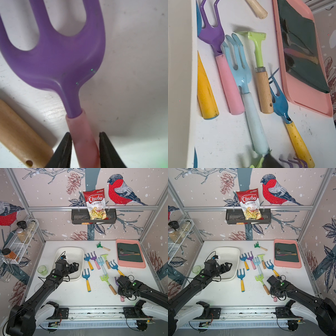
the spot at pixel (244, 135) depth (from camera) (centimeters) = 37.4
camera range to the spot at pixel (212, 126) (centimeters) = 31.0
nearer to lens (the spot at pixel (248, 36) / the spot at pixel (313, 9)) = spot at pixel (248, 36)
